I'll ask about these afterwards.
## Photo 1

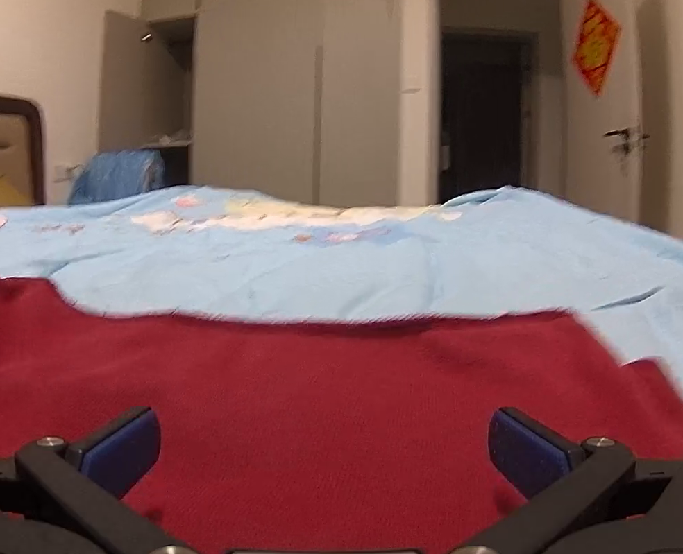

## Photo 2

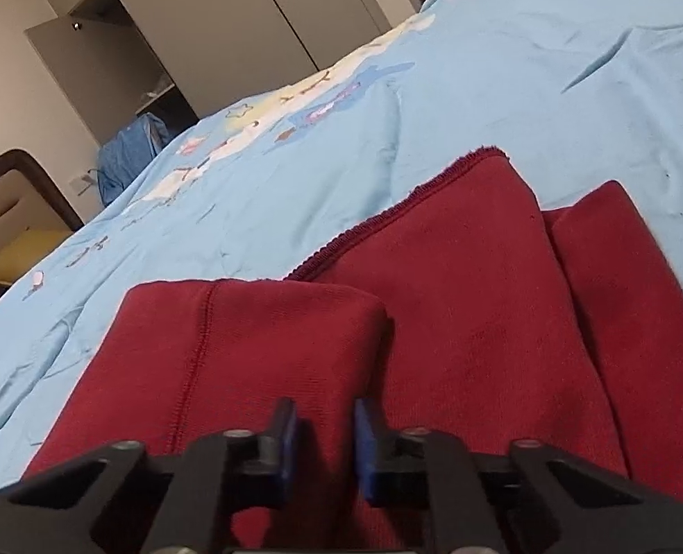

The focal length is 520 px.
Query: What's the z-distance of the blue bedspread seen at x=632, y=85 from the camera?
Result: 28.3 centimetres
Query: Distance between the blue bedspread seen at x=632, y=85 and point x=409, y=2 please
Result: 267.7 centimetres
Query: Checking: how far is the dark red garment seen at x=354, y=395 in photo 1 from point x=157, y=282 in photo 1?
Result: 37.1 centimetres
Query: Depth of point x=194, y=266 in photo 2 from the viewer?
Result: 49.8 centimetres
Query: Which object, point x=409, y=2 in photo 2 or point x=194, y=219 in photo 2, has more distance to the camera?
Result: point x=409, y=2 in photo 2
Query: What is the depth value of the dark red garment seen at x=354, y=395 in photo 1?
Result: 24.5 centimetres
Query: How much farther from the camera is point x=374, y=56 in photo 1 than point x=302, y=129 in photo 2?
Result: 206.9 centimetres
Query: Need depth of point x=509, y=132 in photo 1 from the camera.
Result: 432.7 centimetres
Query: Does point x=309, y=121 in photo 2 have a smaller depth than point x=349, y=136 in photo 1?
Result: yes
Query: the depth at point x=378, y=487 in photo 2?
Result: 9.4 centimetres
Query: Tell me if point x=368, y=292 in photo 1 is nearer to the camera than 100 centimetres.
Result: yes
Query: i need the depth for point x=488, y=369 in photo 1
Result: 26.2 centimetres
